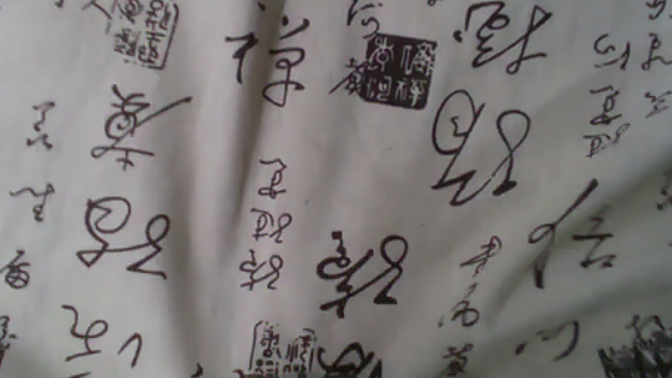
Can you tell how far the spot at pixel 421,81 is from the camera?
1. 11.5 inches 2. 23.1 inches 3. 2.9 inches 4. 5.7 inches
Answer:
1
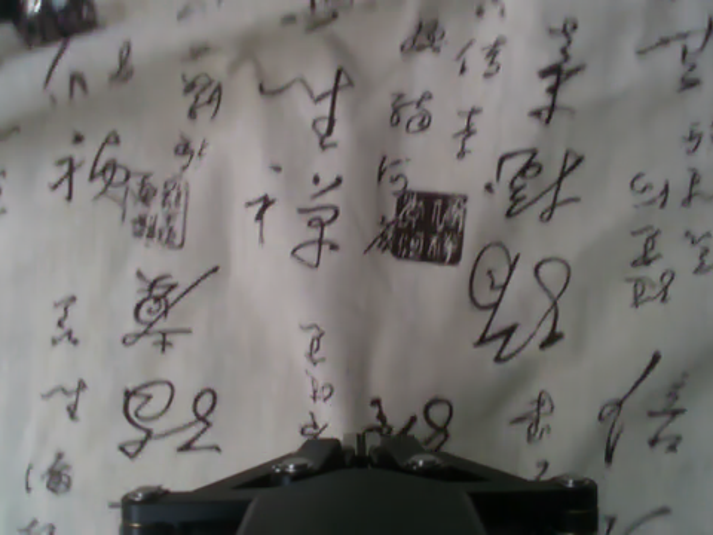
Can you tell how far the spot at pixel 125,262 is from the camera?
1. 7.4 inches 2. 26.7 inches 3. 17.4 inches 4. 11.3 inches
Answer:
4
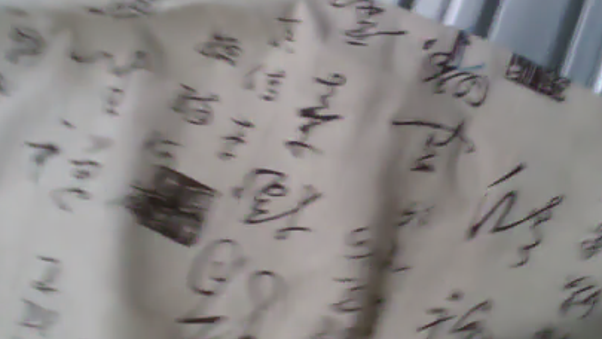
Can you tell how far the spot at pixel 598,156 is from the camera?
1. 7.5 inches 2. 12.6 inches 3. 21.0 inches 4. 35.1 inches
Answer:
2
